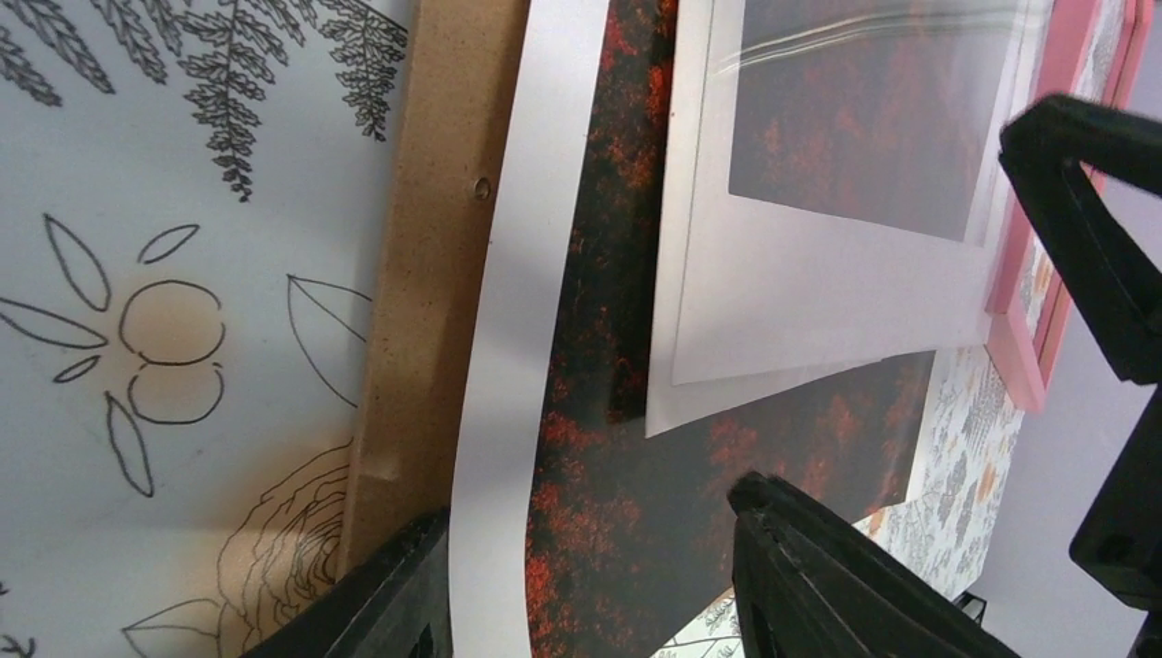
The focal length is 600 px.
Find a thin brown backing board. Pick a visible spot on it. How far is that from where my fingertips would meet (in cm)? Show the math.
Where the fingertips would meet: pixel (595, 541), depth: about 9.5 cm
Thin brown backing board: pixel (466, 33), depth: about 8.5 cm
Ahead = object depth - fingertip depth = 8.5 - 9.5 = -1.0 cm
Right of the fingertips: about -1.9 cm
Down from the fingertips: about -7.6 cm
Straight-line distance = sqrt(ahead^2 + right^2 + down^2) = sqrt((-1.0)^2 + (-1.9)^2 + (-7.6)^2) = 7.9 cm
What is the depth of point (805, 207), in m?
0.167
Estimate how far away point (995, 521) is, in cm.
66.7
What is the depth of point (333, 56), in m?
0.075
